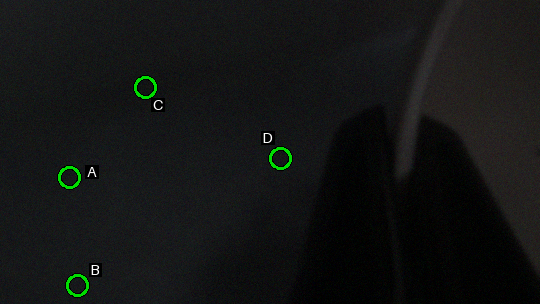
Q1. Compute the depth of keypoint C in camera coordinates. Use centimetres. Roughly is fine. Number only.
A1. 57

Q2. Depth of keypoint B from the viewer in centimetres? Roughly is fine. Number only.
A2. 71

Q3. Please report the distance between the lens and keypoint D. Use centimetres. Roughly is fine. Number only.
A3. 73

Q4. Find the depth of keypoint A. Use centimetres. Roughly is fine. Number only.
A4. 73

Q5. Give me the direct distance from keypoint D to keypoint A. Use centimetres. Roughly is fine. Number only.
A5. 23

